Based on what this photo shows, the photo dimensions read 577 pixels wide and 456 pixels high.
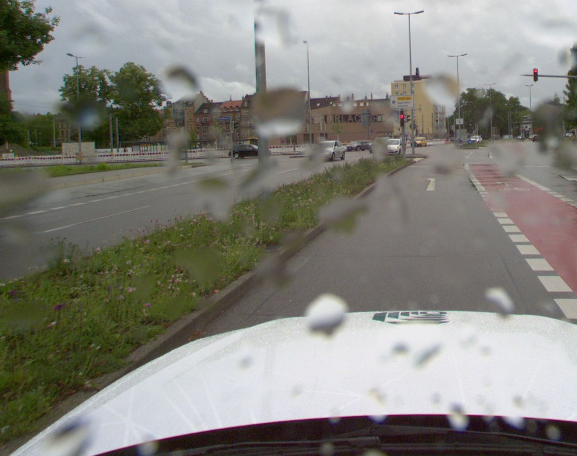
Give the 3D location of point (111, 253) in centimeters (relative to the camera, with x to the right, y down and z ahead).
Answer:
(-185, 23, 583)

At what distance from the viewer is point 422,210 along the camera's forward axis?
30.8 feet

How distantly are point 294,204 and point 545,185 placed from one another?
858 centimetres

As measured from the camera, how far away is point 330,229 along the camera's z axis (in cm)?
792

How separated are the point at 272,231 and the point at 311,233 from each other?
70 cm

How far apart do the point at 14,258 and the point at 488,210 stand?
7.87 metres

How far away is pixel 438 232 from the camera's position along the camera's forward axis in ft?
23.1

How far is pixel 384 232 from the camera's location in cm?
733

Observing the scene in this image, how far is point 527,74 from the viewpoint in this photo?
84.7ft

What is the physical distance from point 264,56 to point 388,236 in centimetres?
395

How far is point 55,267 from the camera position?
19.2ft

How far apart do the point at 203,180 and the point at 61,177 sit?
7253mm

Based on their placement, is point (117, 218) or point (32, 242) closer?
point (32, 242)

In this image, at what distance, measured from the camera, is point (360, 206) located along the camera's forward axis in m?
10.3

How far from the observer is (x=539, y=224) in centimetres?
710

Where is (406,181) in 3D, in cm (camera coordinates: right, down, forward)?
(405, -149, 1511)

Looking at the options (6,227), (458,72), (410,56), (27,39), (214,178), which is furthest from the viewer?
(458,72)

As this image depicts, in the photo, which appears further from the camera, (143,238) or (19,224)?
(19,224)

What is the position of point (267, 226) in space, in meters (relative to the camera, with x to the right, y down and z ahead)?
(-0.24, -0.03, 7.03)

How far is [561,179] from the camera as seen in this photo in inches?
556

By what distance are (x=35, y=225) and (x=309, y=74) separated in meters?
42.8

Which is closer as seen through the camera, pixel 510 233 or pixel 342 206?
pixel 510 233

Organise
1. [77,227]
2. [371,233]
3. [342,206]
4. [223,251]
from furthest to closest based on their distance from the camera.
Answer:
[77,227] → [342,206] → [371,233] → [223,251]
